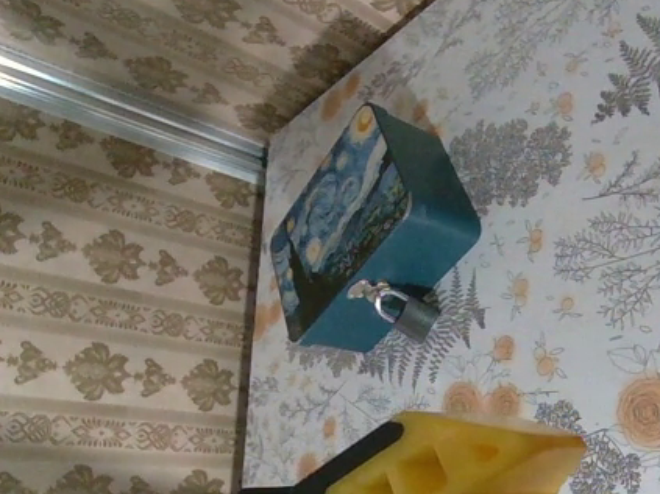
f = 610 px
How far does the blue tin box at (383, 214) sit from the small silvery padlock at (409, 315)?
[a] 84 millimetres
[b] 26 millimetres
[c] 14 millimetres
[d] 47 millimetres
-> a
Quick one: depth of the small silvery padlock?
[a] 945 millimetres
[b] 478 millimetres
-> b
The blue tin box width?
[a] 93 millimetres
[b] 442 millimetres
[c] 203 millimetres
[d] 963 millimetres
-> c
